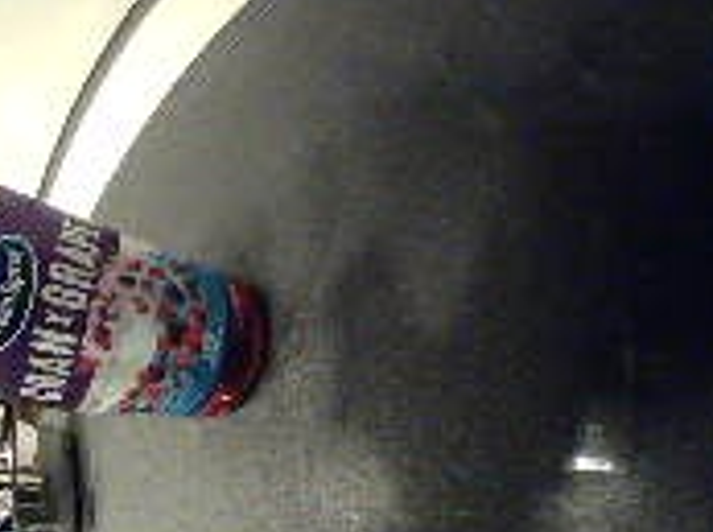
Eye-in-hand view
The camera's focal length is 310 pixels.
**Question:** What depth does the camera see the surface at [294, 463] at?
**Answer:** The camera is separated from the surface at [294, 463] by 10.0 cm.

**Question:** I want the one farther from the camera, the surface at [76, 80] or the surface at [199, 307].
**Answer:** From the camera's viewpoint, the farther of the surface at [76, 80] and the surface at [199, 307] is the surface at [76, 80].

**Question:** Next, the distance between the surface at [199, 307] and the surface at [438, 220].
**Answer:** Measured in 3D, the distance from the surface at [199, 307] to the surface at [438, 220] is 8.6 cm.

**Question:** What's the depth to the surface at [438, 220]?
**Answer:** From the viewpoint of this photo, the surface at [438, 220] is 10.6 cm away.

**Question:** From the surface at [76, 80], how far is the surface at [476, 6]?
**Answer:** Measured in 3D, the distance from the surface at [76, 80] to the surface at [476, 6] is 66.0 cm.

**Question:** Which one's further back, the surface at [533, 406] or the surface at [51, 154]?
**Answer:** Seen from the camera, of the surface at [533, 406] and the surface at [51, 154] the further one is the surface at [51, 154].

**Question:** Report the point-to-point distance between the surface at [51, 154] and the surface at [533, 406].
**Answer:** Measured point to point, the surface at [51, 154] and the surface at [533, 406] are 84.6 cm apart.

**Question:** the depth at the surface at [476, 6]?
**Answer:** The surface at [476, 6] appears at a camera distance of 12.7 cm.

